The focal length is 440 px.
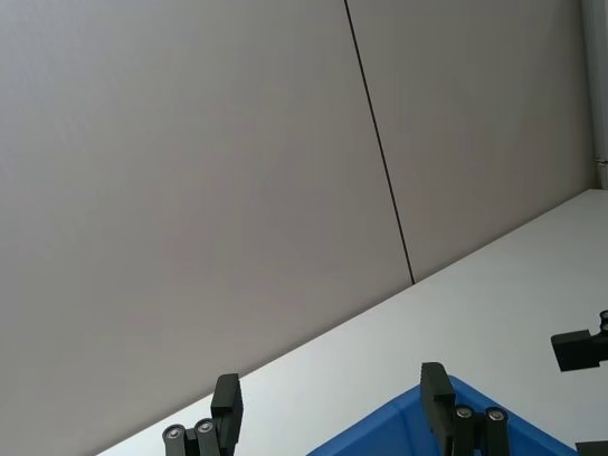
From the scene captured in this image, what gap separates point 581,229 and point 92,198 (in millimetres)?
667

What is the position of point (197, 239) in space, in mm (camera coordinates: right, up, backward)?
(-121, -13, -503)

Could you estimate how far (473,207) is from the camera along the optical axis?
2.232 feet

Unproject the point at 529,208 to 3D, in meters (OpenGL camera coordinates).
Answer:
(0.378, 0.033, -0.733)

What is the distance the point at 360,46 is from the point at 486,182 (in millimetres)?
293

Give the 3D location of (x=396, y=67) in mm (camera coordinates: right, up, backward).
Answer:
(123, 214, -588)

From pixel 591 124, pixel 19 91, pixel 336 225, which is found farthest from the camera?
pixel 591 124

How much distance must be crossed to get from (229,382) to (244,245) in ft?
1.20

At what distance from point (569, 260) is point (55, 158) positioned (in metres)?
0.63

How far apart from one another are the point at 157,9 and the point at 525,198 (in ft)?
2.00

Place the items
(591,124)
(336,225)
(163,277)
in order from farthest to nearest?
(591,124), (336,225), (163,277)

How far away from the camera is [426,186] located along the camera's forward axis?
2.088 ft

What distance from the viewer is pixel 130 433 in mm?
491

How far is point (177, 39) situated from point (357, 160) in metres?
0.26

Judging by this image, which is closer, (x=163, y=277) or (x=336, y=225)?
(x=163, y=277)

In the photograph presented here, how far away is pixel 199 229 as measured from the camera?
19.81 inches

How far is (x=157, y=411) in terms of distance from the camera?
50.3cm

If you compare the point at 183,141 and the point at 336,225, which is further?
the point at 336,225

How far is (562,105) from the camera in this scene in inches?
28.58

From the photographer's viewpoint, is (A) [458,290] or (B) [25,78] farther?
(A) [458,290]

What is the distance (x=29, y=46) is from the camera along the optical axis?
41.3 cm

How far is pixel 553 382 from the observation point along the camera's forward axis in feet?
1.29

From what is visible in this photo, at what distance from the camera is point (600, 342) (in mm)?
211
